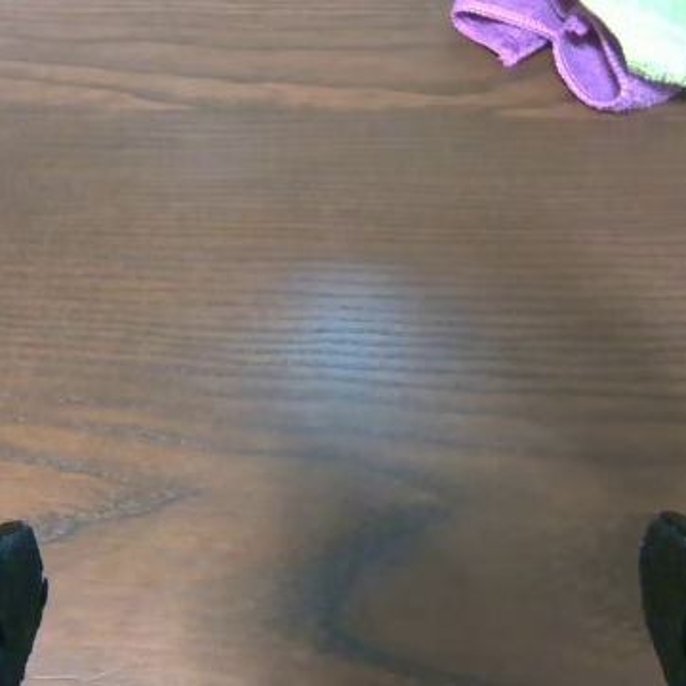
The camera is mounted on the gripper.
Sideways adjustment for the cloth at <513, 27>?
right by 8.8 cm
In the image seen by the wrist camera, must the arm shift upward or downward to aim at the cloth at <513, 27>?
up
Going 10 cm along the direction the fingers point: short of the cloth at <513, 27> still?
yes
